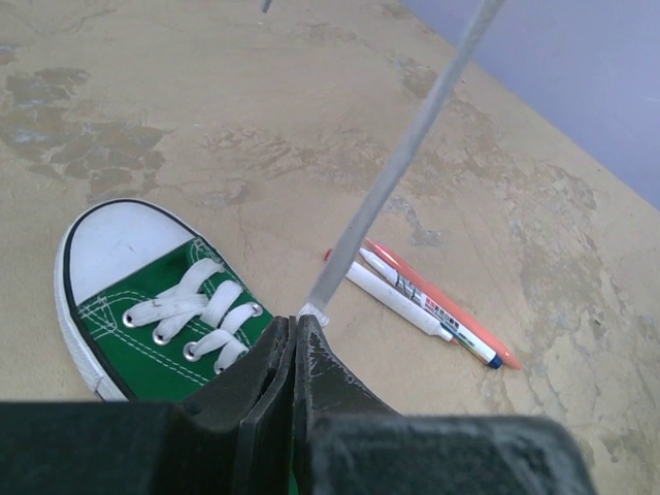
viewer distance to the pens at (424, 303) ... 12.5 inches.
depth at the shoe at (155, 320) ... 8.2 inches.
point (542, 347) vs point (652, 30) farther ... Point (652, 30).
